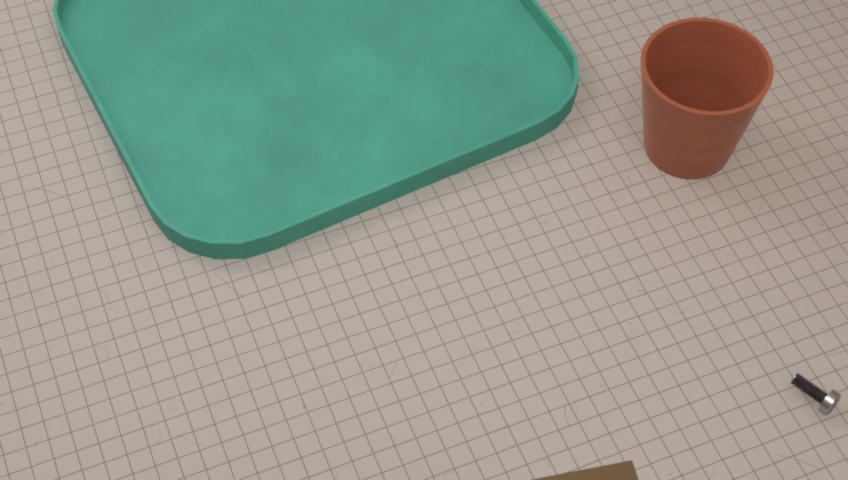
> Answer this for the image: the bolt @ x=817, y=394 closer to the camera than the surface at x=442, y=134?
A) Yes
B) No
A)
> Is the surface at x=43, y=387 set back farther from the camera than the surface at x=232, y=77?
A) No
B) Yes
A)
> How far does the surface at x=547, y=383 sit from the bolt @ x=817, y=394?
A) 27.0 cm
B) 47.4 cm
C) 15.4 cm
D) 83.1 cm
C)
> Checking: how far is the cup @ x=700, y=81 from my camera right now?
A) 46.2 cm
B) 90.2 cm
B)
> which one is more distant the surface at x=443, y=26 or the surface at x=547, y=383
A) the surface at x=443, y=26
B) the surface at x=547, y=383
A)
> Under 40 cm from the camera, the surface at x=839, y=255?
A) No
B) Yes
A)
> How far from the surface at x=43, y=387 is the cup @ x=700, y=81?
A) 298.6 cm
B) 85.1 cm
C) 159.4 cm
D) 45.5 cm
D)
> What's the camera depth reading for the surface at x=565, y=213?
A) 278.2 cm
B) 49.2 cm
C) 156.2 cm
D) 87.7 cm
D)
